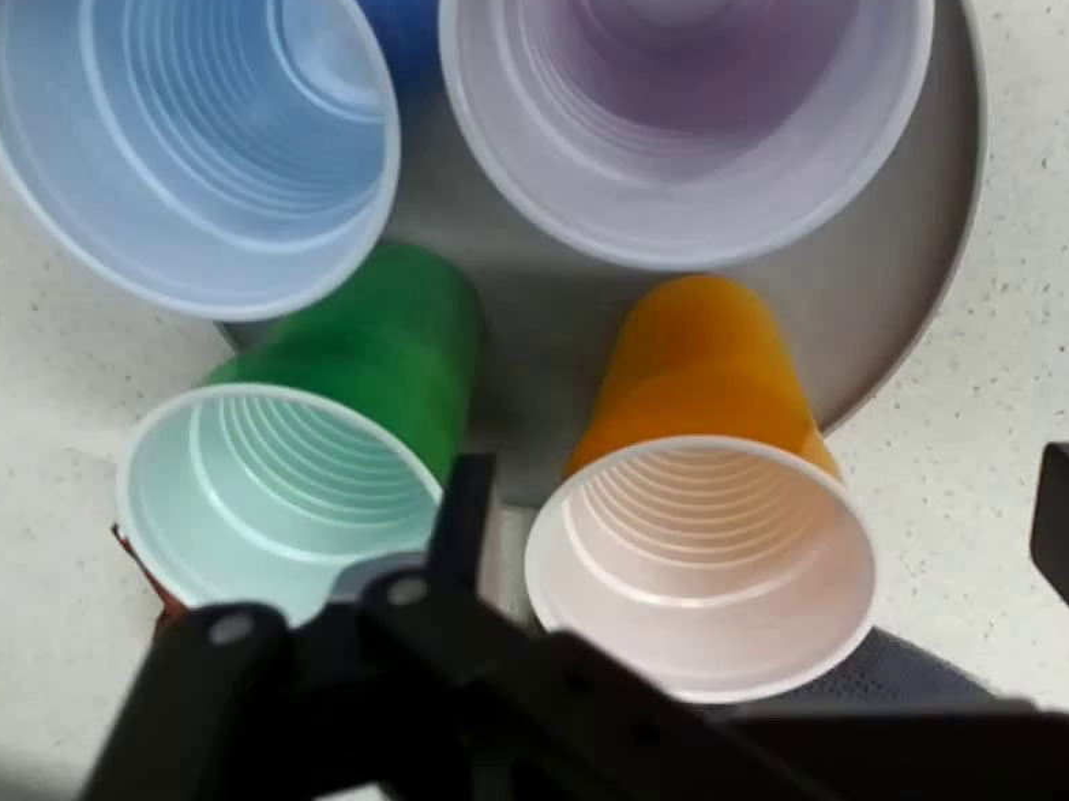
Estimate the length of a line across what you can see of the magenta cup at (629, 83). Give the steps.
Real span: about 9.0 cm
Edges: (447, 83), (921, 83)
Span in pixels = 921 - 447 = 474 px
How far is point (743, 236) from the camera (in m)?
0.210
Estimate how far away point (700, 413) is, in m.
0.242
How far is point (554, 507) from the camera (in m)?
0.250
